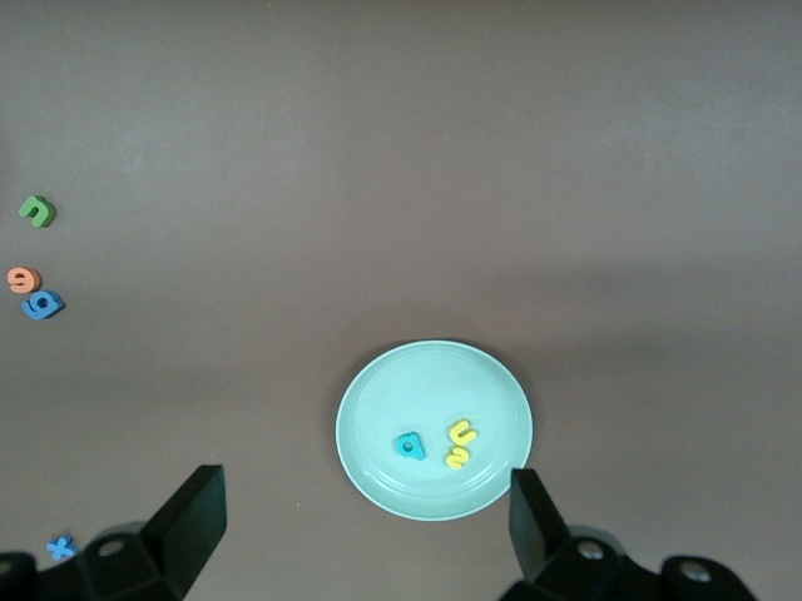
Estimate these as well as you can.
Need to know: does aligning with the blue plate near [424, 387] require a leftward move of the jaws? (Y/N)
N
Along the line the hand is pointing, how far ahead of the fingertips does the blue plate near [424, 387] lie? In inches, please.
13.0
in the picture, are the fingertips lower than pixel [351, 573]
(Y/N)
N
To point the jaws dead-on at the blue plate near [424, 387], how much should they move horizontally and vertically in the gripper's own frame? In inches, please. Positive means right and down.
1.4, 2.6
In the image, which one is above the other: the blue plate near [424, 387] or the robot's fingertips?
the blue plate near [424, 387]
